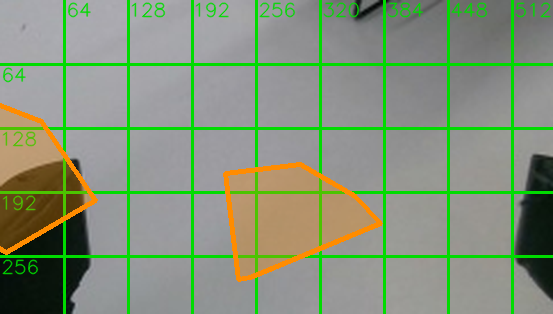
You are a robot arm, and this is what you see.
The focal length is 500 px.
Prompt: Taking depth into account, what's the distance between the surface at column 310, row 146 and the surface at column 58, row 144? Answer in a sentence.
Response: The surface at column 310, row 146 and the surface at column 58, row 144 sit about 13.8 cm from each other.

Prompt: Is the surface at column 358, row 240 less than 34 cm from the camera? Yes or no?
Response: Yes.

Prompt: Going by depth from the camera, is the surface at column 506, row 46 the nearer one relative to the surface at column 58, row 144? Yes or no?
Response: No.

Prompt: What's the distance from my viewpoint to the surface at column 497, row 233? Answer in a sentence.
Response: From the look of it, the surface at column 497, row 233 is 24.4 cm from the camera.

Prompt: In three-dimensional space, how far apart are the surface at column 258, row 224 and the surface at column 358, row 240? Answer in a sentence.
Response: Between the surface at column 258, row 224 and the surface at column 358, row 240, the distance is 4.8 cm.

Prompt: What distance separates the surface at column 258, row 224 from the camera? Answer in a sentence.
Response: The camera is separated from the surface at column 258, row 224 by 23.9 cm.

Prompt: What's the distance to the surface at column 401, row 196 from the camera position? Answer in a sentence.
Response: Looking through the camera, the surface at column 401, row 196 is about 25.4 cm away.

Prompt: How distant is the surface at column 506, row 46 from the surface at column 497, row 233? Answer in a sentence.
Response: A straight line from the surface at column 497, row 233 to the surface at column 506, row 46 would be 15.3 cm long.

